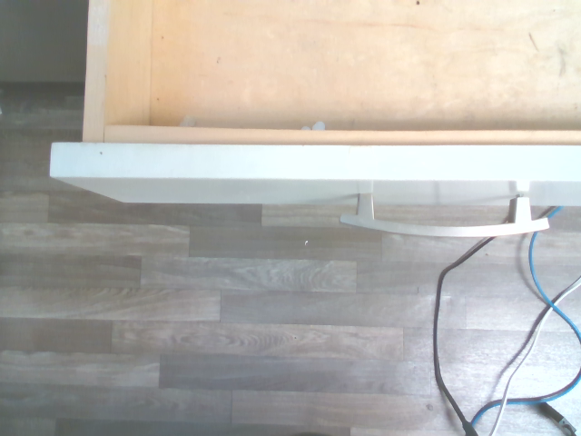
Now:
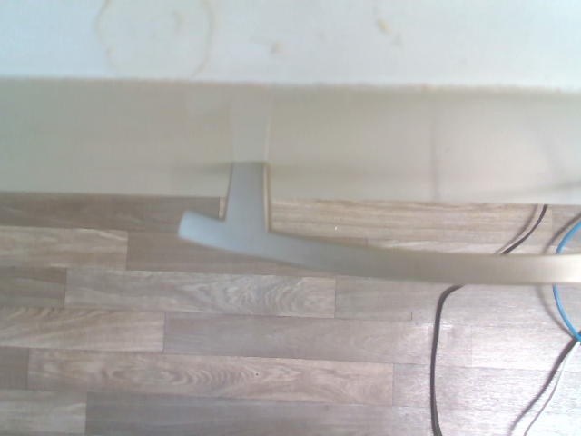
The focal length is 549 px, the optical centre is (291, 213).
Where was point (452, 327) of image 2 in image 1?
[450, 298]
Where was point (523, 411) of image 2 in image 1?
[507, 363]
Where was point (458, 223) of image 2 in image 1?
[454, 215]
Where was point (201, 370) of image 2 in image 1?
[250, 335]
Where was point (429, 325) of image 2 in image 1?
[432, 297]
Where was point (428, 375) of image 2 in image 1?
[431, 336]
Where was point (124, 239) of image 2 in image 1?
[187, 232]
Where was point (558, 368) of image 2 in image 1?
[535, 329]
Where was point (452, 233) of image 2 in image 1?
[449, 223]
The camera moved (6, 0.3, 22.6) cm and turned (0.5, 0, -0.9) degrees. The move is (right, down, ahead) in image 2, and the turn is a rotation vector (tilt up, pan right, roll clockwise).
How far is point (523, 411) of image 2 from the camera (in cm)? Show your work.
In image 1: (507, 363)
Lens distortion: small
Without the rotation = (507, 363) rotated by (-0.5, 0, 0.9) degrees = (505, 372)
Disparity in y = 372 - 411 = -39 px
Pixels from centre = 372 - 213 = 159 px
Depth = (focal length · move down - pixels from centre · move ahead) / disparity = (549 · 0.3 - 159 · 22.6) / (-39) = (164.7 - 3593.4) / (-39) = -3428.7 / (-39) = 87.9 cm
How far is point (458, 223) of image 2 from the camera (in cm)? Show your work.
In image 1: (454, 215)
Lens distortion: small
Without the rotation = (454, 215) rotated by (-0.5, 0, 0.9) degrees = (454, 222)
Disparity in x = 454 - 458 = -4 px, too small to triangulate
Depth ≈ 90.7 cm
